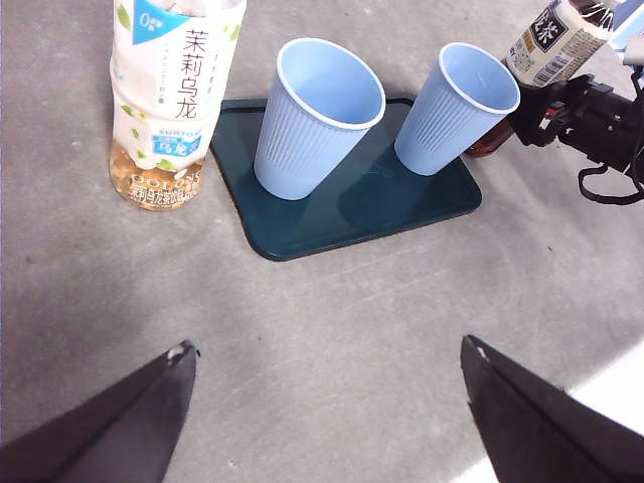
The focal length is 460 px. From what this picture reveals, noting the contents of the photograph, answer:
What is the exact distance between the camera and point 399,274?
1.334 ft

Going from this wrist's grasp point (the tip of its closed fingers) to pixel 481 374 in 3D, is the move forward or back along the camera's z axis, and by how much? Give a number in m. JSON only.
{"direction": "back", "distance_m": 0.018}

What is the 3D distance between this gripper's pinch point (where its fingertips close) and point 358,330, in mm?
243

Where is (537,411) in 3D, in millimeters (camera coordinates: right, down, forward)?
(38, 31, 83)

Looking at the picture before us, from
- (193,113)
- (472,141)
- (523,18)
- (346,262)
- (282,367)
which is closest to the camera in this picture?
(193,113)

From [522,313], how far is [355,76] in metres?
0.273

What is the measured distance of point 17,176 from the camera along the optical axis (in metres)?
0.313

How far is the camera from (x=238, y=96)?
1.420ft

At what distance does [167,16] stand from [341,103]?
17.9 cm

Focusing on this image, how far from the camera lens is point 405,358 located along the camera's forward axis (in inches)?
14.41

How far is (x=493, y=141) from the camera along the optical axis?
1.674 feet

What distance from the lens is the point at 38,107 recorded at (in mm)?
344

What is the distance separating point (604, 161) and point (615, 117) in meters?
0.044

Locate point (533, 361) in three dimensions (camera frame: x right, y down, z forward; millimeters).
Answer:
(186, 109, 418)

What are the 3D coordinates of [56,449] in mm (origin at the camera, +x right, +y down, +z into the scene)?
(-44, 34, 74)

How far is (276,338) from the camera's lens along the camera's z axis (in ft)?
1.086

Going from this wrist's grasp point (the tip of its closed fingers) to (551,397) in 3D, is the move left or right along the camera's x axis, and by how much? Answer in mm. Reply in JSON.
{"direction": "right", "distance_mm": 41}

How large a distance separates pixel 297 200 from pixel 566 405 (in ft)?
1.068

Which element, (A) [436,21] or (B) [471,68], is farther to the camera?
(A) [436,21]

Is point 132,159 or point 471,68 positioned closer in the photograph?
point 132,159

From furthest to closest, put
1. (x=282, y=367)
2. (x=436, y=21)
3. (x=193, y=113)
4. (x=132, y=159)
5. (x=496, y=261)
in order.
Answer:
(x=436, y=21)
(x=496, y=261)
(x=282, y=367)
(x=132, y=159)
(x=193, y=113)

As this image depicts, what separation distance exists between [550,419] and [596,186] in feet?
2.059

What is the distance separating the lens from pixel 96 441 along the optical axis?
0.259 feet

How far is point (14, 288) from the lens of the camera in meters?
0.280

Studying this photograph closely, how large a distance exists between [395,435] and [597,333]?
0.270 m

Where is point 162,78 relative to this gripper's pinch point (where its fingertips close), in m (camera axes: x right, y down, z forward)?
(-0.087, -0.114, 0.113)

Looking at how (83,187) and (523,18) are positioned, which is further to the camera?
(523,18)
